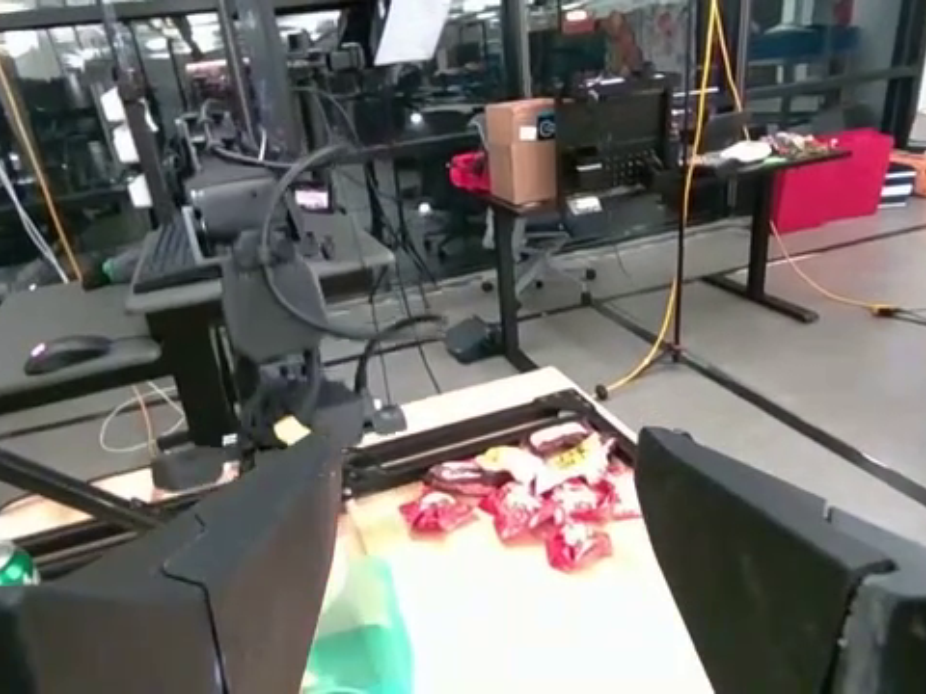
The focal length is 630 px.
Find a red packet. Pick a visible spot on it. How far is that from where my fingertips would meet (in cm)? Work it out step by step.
Where the fingertips would meet: at (499, 452), depth ≈ 10.9 cm
Red packet: at (436, 513), depth ≈ 65.3 cm
Forward = object depth - fingertip depth = 65.3 - 10.9 = 54.4 cm
Right of the fingertips ≈ -1.2 cm
Down from the fingertips ≈ 15.6 cm
Distance = √(forward² + right² + down²) = √(54.4² + (-1.2)² + 15.6²) = 56.6 cm
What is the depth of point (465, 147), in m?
3.611
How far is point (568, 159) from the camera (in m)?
2.338
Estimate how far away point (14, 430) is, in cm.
285.9
